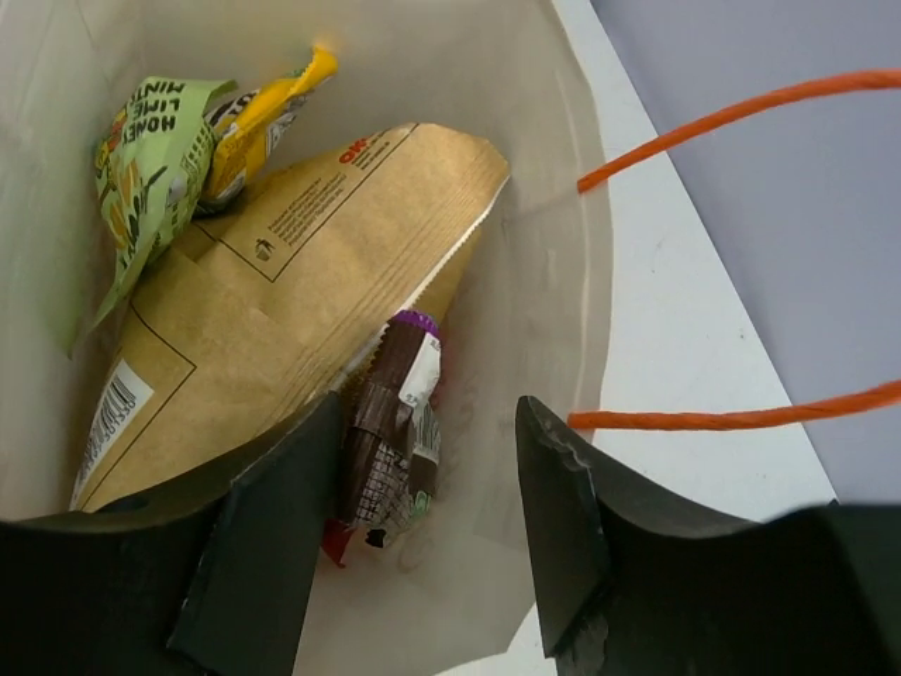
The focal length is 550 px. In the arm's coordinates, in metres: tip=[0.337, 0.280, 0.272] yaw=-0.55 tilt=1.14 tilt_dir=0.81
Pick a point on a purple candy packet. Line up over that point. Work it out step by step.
Purple candy packet: pixel (394, 424)
Going straight down, the gripper lands at: (420, 409)
Error right in the picture ~ -0.008 m
Error up in the picture ~ -0.004 m
Picture right, in the arm's axes = (cos(yaw), sin(yaw)) = (cos(-0.55), sin(-0.55)) = (0.853, -0.523)
Picture up, in the arm's axes = (-sin(yaw), cos(yaw)) = (0.523, 0.853)
Move = error right * picture right + error up * picture up = -0.008 * (0.853, -0.523) + (-0.004) * (0.523, 0.853) = (-0.009, 0.001) m
New position = tip + move = (0.337, 0.280) + (-0.009, 0.001) = (0.328, 0.281) m
Length of the move = sqrt((-0.009)**2 + 0.001**2) = 0.009 m
Lined up to begin with (within 0.02 m)? 0.009 < 0.02, so yes
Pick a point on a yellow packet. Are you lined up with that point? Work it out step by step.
Yellow packet: pixel (273, 100)
Going straight down, the gripper lands at: (420, 409)
Error right in the picture ~ -0.043 m
Error up in the picture ~ 0.107 m
Picture right, in the arm's axes = (cos(yaw), sin(yaw)) = (cos(-0.55), sin(-0.55)) = (0.853, -0.523)
Picture up, in the arm's axes = (-sin(yaw), cos(yaw)) = (0.523, 0.853)
Move = error right * picture right + error up * picture up = -0.043 * (0.853, -0.523) + 0.107 * (0.523, 0.853) = (0.019, 0.114) m
New position = tip + move = (0.337, 0.280) + (0.019, 0.114) = (0.356, 0.394) m
Length of the move = sqrt(0.019**2 + 0.114**2) = 0.116 m
Lined up (within 0.02 m)? 0.116 >= 0.02, so no
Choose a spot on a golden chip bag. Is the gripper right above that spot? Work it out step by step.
Golden chip bag: pixel (252, 324)
Going straight down, the gripper lands at: (420, 409)
Error right in the picture ~ -0.045 m
Error up in the picture ~ 0.027 m
Picture right, in the arm's axes = (cos(yaw), sin(yaw)) = (cos(-0.55), sin(-0.55)) = (0.853, -0.523)
Picture up, in the arm's axes = (-sin(yaw), cos(yaw)) = (0.523, 0.853)
Move = error right * picture right + error up * picture up = -0.045 * (0.853, -0.523) + 0.027 * (0.523, 0.853) = (-0.024, 0.047) m
New position = tip + move = (0.337, 0.280) + (-0.024, 0.047) = (0.313, 0.327) m
Length of the move = sqrt((-0.024)**2 + 0.047**2) = 0.053 m
Lined up (within 0.02 m)? 0.053 >= 0.02, so no
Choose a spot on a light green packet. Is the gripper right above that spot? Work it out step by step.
Light green packet: pixel (147, 171)
Going straight down, the gripper lands at: (420, 409)
Error right in the picture ~ -0.077 m
Error up in the picture ~ 0.066 m
Picture right, in the arm's axes = (cos(yaw), sin(yaw)) = (cos(-0.55), sin(-0.55)) = (0.853, -0.523)
Picture up, in the arm's axes = (-sin(yaw), cos(yaw)) = (0.523, 0.853)
Move = error right * picture right + error up * picture up = -0.077 * (0.853, -0.523) + 0.066 * (0.523, 0.853) = (-0.031, 0.097) m
New position = tip + move = (0.337, 0.280) + (-0.031, 0.097) = (0.306, 0.377) m
Length of the move = sqrt((-0.031)**2 + 0.097**2) = 0.102 m
Lined up (within 0.02 m)? 0.102 >= 0.02, so no
